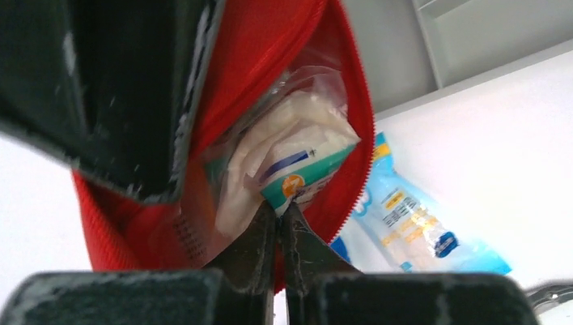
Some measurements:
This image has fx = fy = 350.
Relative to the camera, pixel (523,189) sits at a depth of 26.7 centimetres.
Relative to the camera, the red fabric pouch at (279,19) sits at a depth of 8.5 centimetres.
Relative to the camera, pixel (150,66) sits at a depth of 7.5 centimetres.
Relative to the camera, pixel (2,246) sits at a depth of 49.9 centimetres.
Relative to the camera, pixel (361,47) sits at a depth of 34.5 centimetres.
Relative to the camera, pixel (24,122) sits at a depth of 7.2 centimetres.
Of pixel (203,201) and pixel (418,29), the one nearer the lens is pixel (203,201).
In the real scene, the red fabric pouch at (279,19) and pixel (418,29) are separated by 26.2 centimetres, point to point.
